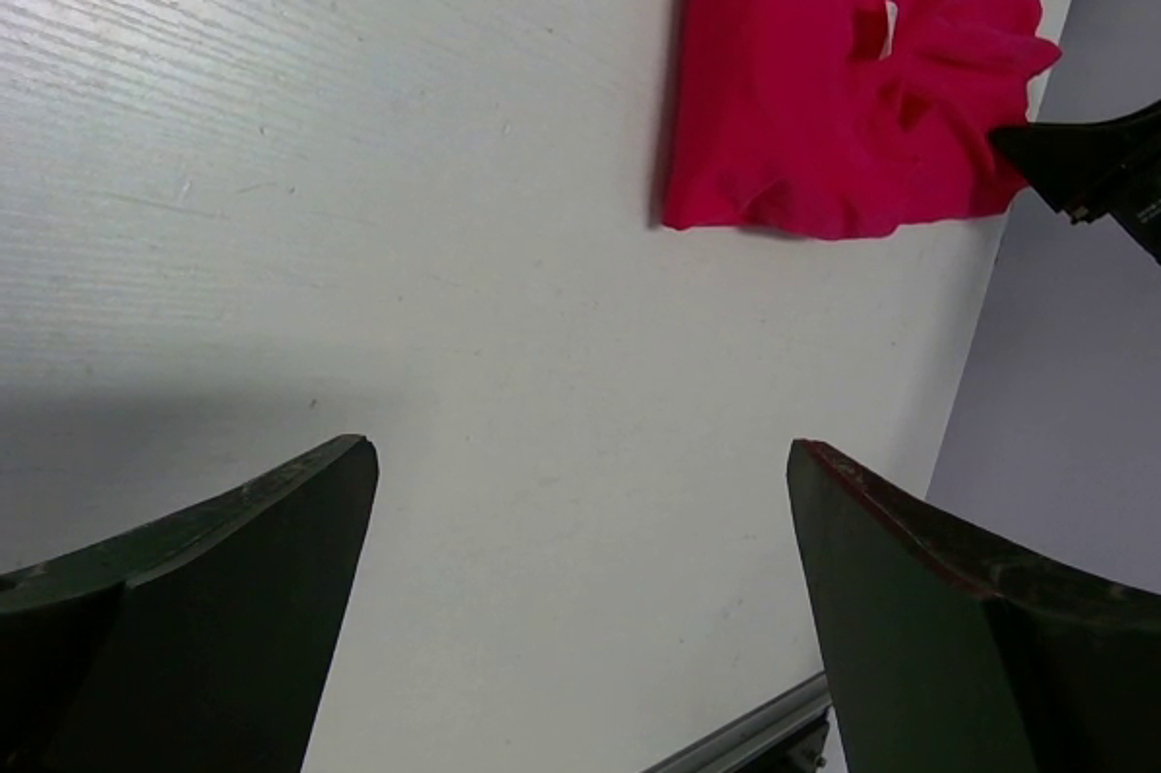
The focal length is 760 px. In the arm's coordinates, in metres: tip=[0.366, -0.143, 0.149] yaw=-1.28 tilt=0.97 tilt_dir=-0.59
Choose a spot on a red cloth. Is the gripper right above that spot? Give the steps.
Red cloth: at (820, 136)
Spot straight below the gripper: (267, 331)
Error right in the image ≈ 0.251 m
Error up in the image ≈ 0.052 m
Image right, in the arm's axes = (cos(yaw), sin(yaw)) = (cos(-1.28), sin(-1.28)) = (0.287, -0.958)
Image up, in the arm's axes = (-sin(yaw), cos(yaw)) = (0.958, 0.287)
Move = error right * image right + error up * image up = 0.251 * (0.287, -0.958) + 0.052 * (0.958, 0.287) = (0.122, -0.226) m
New position = tip + move = (0.366, -0.143) + (0.122, -0.226) = (0.488, -0.369) m
Length of the move = sqrt(0.122^2 + (-0.226)^2) = 0.257 m
Lined up (within 0.02 m)? 0.257 >= 0.02, so no
